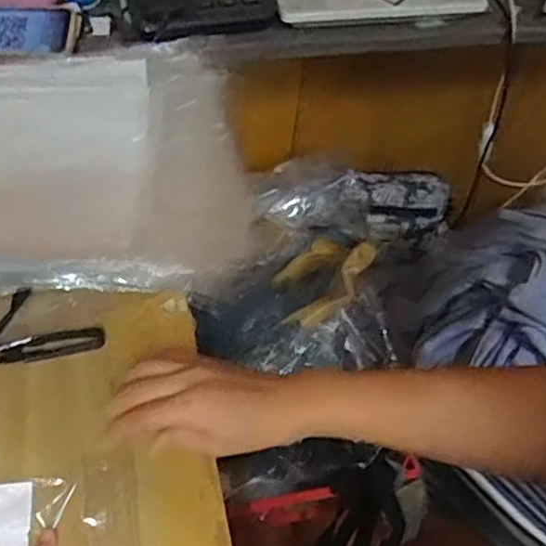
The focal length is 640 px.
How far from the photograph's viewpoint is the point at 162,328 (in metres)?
0.524

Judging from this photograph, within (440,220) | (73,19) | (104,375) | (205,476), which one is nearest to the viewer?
(205,476)

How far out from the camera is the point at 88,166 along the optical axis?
0.577m

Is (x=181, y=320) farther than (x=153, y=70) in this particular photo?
No

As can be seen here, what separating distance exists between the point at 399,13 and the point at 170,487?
0.555 meters

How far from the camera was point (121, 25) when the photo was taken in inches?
26.56

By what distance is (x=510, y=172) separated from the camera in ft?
4.012

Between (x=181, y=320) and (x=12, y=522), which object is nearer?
(x=12, y=522)

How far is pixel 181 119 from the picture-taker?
0.580m

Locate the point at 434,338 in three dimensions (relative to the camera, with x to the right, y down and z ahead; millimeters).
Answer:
(188, 79, 775)

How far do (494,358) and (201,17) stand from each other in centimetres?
47.4

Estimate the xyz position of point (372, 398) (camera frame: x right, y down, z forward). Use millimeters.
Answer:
(60, 77, 393)

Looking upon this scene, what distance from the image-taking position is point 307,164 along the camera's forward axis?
0.957m

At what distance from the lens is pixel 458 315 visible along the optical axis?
75.5 centimetres

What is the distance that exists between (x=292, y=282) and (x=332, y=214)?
0.113m

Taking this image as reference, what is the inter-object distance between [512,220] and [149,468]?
1.735 feet

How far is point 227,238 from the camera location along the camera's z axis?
54.7 centimetres

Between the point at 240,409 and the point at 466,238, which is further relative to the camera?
the point at 466,238

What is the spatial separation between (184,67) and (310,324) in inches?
14.05

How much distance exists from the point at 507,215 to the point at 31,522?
616 mm

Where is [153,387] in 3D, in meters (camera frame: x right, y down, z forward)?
(-0.075, 0.072, 0.389)

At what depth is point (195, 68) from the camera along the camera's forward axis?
605 millimetres

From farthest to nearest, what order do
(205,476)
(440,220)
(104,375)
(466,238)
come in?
(440,220), (466,238), (104,375), (205,476)
